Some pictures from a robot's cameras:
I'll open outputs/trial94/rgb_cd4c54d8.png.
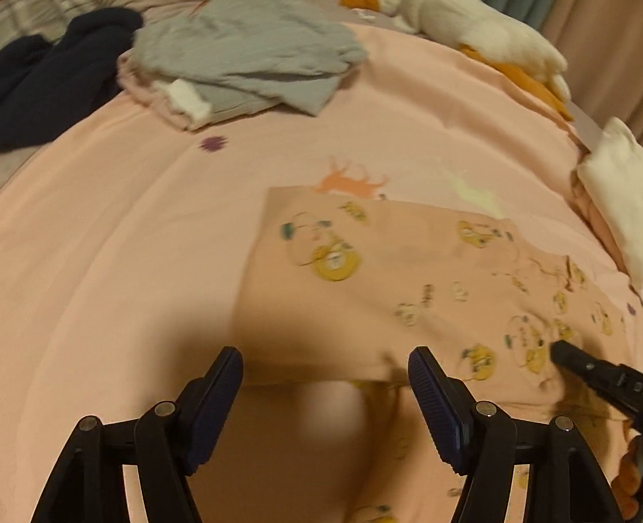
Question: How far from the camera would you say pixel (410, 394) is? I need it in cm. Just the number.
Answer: 13.9

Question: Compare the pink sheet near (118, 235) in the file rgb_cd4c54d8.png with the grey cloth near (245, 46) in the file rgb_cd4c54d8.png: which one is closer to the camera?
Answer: pink sheet

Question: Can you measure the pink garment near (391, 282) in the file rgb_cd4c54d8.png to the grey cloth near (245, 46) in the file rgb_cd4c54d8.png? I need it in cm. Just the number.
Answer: 29.6

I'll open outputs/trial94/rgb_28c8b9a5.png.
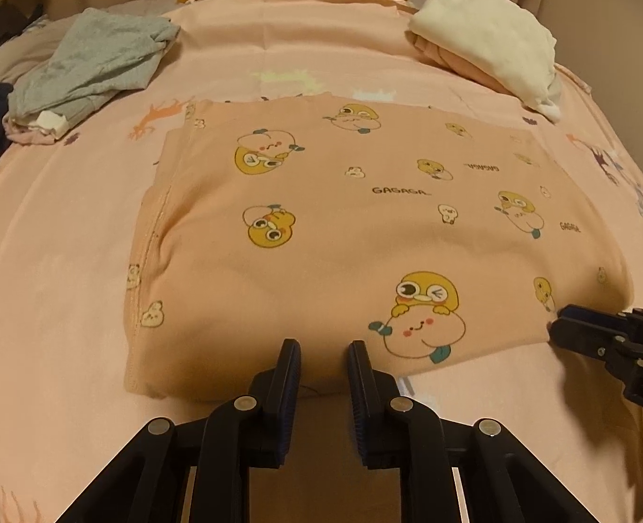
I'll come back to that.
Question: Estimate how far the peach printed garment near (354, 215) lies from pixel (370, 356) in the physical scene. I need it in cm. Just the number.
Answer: 6.9

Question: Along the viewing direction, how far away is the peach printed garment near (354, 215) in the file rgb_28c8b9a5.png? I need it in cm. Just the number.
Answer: 14.4

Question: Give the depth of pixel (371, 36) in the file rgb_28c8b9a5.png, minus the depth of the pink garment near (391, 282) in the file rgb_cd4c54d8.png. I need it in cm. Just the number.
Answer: 17.2

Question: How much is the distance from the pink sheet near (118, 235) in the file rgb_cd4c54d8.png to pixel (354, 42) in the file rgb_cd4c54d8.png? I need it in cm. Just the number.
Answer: 34.5

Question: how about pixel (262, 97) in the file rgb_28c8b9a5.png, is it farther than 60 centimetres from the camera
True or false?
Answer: false

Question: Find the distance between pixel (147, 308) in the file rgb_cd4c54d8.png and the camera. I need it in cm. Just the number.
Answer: 14.2

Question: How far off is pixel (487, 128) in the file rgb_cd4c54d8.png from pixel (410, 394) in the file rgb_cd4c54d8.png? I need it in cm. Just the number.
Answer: 37.0

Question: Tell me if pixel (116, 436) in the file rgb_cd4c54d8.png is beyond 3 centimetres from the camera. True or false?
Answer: true

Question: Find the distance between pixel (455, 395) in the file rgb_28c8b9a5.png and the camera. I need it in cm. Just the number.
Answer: 10.8

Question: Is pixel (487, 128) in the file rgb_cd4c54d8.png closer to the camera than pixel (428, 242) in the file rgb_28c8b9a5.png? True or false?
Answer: false

